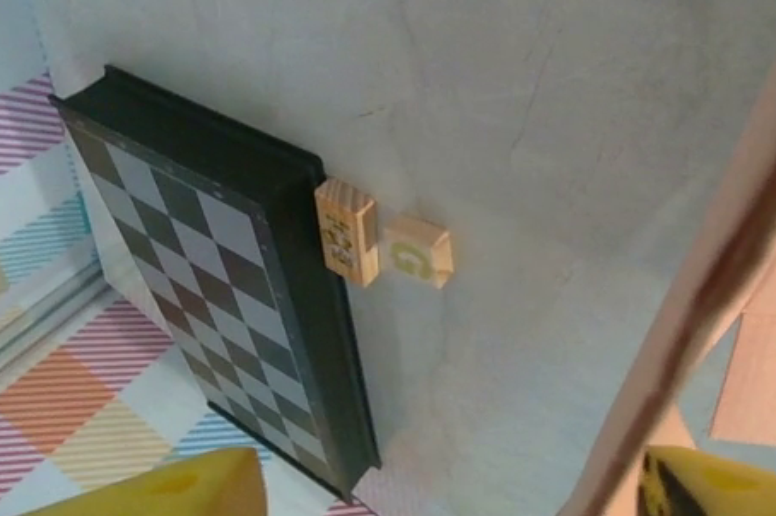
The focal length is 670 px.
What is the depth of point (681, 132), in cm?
21.9
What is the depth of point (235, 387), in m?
0.553
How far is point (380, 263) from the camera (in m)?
0.380
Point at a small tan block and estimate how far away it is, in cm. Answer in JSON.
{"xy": [417, 243], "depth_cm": 32.1}
